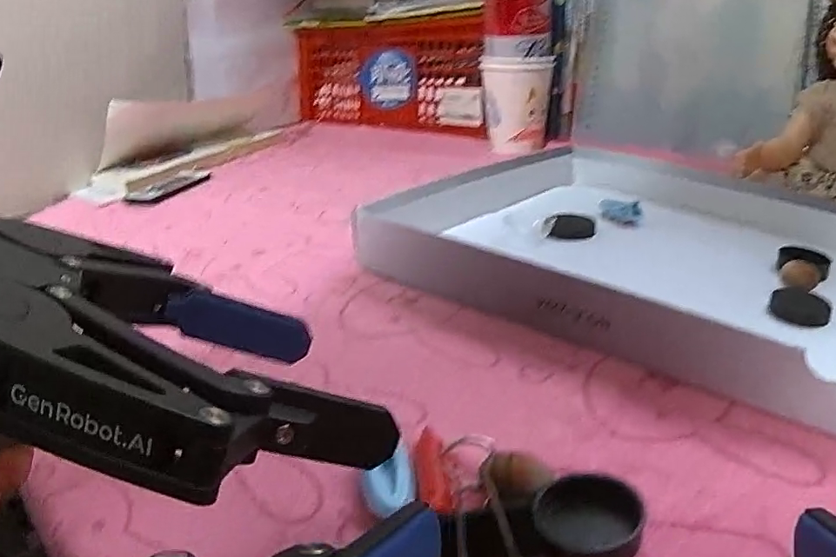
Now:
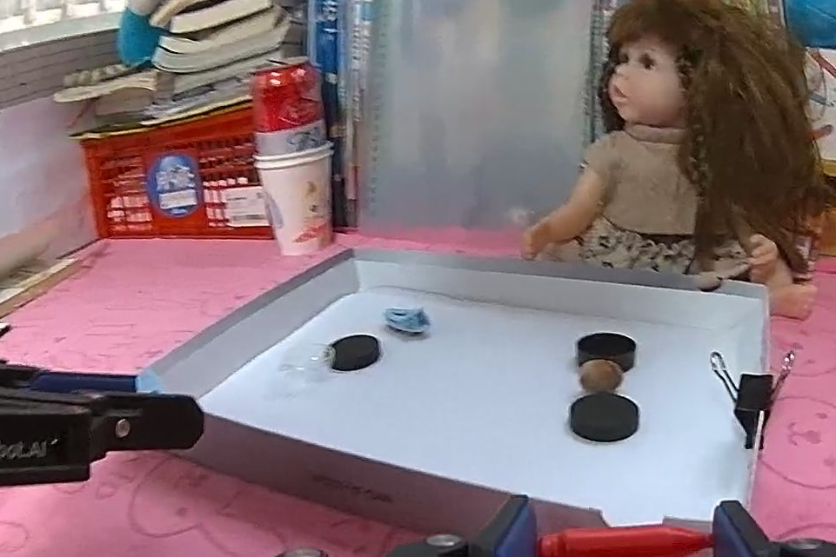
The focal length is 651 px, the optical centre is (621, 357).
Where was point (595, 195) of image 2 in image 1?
[804, 134]
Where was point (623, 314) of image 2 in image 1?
[821, 240]
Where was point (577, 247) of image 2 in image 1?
[782, 178]
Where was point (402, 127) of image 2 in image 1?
[624, 52]
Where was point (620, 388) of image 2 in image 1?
[815, 290]
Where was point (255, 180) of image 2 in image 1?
[475, 81]
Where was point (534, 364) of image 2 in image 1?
[738, 262]
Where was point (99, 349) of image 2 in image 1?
[309, 200]
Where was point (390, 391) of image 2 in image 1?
[603, 260]
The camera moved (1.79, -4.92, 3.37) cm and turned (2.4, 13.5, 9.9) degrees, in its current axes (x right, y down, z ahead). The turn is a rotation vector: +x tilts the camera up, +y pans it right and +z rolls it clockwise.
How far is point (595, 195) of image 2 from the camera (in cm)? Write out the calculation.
Match in image 1: (804, 134)
Lens distortion: too large to triangulate
Depth by eye ≈ 47.6 cm
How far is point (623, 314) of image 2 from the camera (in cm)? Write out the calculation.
Match in image 1: (821, 240)
Lens distortion: too large to triangulate
Depth by eye ≈ 41.9 cm
